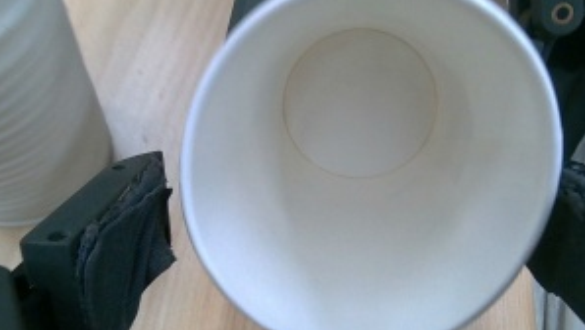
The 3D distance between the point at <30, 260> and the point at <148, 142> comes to 149 mm.
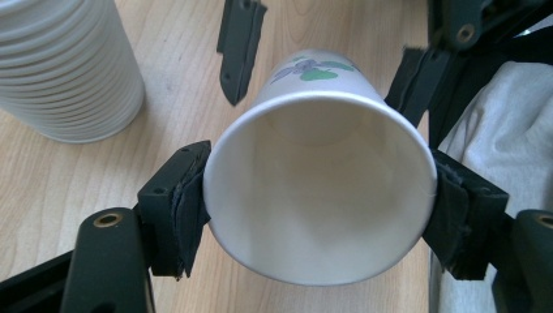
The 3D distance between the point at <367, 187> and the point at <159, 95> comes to 154 mm.
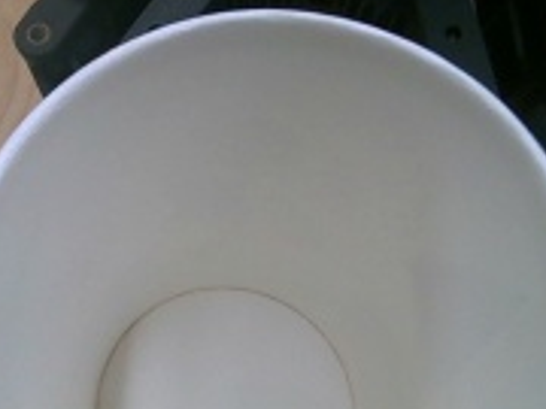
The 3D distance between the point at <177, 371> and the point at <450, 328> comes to 48 mm.
